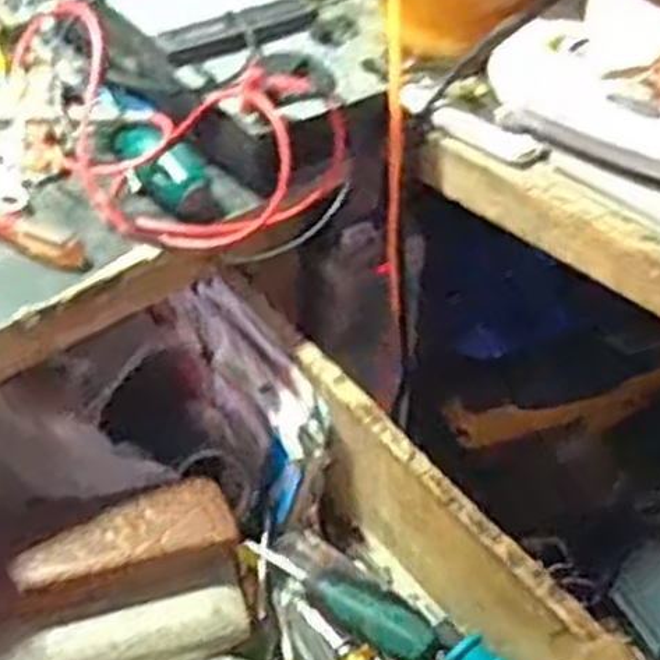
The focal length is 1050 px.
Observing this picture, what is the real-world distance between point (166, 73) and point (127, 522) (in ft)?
0.79

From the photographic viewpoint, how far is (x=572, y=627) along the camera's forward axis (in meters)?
0.48

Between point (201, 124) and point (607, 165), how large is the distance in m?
0.21

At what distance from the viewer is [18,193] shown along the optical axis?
1.797 feet

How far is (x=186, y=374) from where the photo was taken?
634mm

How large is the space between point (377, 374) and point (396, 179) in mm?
164

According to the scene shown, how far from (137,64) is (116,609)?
29.2cm

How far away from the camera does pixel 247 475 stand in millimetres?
601

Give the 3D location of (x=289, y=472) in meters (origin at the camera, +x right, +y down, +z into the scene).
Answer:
(-0.023, 0.081, 0.593)

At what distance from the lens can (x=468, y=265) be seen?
907mm

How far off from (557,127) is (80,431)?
30.1 centimetres

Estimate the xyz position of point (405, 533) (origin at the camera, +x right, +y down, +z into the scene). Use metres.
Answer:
(0.041, 0.112, 0.574)

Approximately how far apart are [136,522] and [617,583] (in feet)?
1.43

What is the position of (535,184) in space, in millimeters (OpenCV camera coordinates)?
(110, -78, 576)

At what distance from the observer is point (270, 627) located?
0.57m

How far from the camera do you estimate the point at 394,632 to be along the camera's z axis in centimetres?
53.8

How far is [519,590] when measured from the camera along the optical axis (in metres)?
0.51

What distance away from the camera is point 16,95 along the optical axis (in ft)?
1.99
